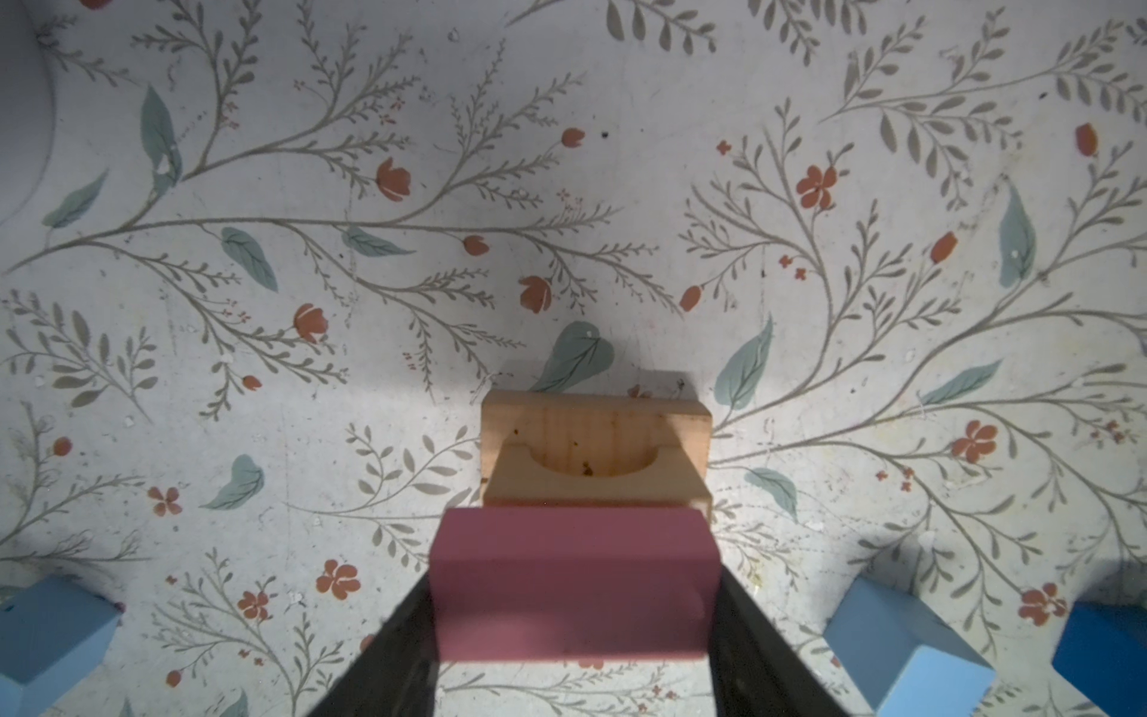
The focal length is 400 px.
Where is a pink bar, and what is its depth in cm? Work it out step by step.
Position in the image: (551, 584)
Opposite edges: (430, 584), (718, 582)
Span in the image = sqrt((718 - 430)^2 + (584 - 582)^2) = 288 px
Real span ≈ 5.7 cm
Depth = focal length * real span / span in the image = 400 * 5.7 / 288 = 7.9 cm
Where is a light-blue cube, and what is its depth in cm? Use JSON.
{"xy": [917, 673], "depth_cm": 13.1}
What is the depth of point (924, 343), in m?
0.140
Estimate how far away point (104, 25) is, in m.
0.120
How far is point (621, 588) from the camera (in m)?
0.078
